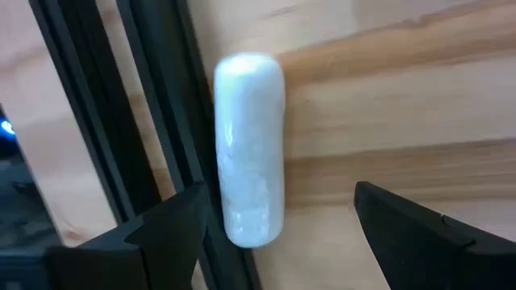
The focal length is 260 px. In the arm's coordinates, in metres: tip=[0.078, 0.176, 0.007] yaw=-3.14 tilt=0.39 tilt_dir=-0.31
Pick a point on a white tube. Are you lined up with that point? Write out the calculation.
White tube: pixel (250, 149)
Where the gripper would land: (296, 178)
Offset right in the image ≈ -0.015 m
Offset up in the image ≈ 0.017 m
Image right, in the arm's axes = (cos(yaw), sin(yaw)) = (cos(-3.14), sin(-3.14)) = (-1.000, -0.002)
Image up, in the arm's axes = (-sin(yaw), cos(yaw)) = (0.002, -1.000)
Move = offset right * image right + offset up * image up = -0.015 * (-1.000, -0.002) + 0.017 * (0.002, -1.000) = (0.015, -0.017) m
Target = tip + move = (0.078, 0.176) + (0.015, -0.017) = (0.093, 0.159) m
Length of the move = sqrt(0.015^2 + (-0.017)^2) = 0.023 m
Lined up (within 0.02 m)? 0.023 >= 0.02, so no
